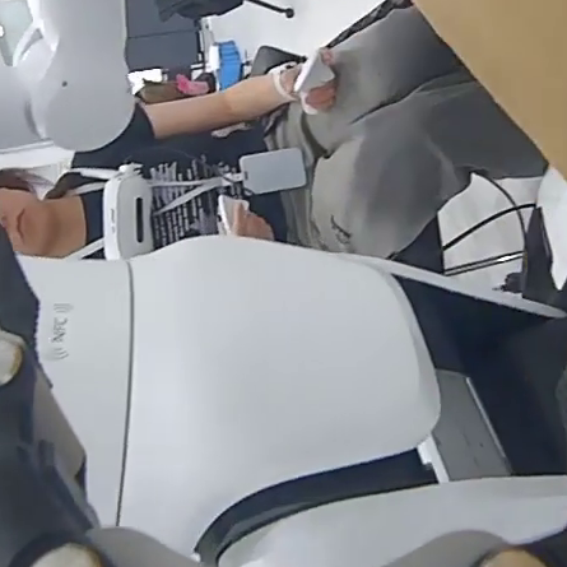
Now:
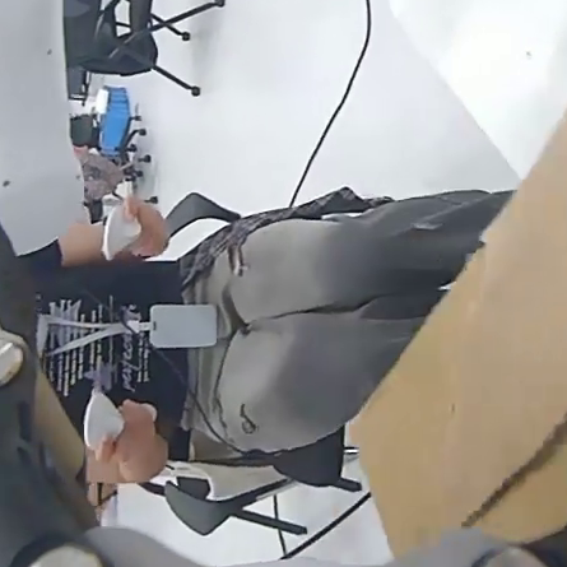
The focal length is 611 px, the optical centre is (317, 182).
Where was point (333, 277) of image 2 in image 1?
[389, 65]
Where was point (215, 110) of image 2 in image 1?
[310, 25]
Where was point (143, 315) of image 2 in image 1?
[234, 168]
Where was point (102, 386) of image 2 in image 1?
[208, 231]
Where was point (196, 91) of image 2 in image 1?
[290, 12]
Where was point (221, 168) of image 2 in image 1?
hidden
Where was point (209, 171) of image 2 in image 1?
hidden
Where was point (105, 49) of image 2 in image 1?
out of view
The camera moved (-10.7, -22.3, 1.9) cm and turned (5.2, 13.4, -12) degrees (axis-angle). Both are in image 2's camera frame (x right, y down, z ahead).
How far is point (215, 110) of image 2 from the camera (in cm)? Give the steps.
Same point in image 1: (310, 25)
Lens distortion: small
With the camera's turn undone = (310, 25) rotated by (-5.2, -13.4, 12) degrees = (194, 67)
Shift in y = 67 − 110 = -43 px
Pixels from centre = 67 − 182 = -115 px
Depth = (focal length × move down − pixels from centre × move ahead) ÷ shift = (611 × (-22.3) − (-115) × 1.9) ÷ (-43) = (-13625.3 − (-218.5)) ÷ (-43) = -13406.8 ÷ (-43) = 311.8 cm
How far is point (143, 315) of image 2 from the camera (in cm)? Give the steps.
Same point in image 1: (234, 168)
Lens distortion: small
With the camera's turn undone = (234, 168) rotated by (-5.2, -13.4, 12) degrees = (81, 191)
Shift in y = 191 − 315 = -124 px
Pixels from centre = 191 − 182 = 9 px
Depth = (focal length × move down − pixels from centre × move ahead) ÷ shift = (611 × (-22.3) − 9 × 1.9) ÷ (-124) = (-13625.3 − 17.1) ÷ (-124) = -13642.4 ÷ (-124) = 110.0 cm
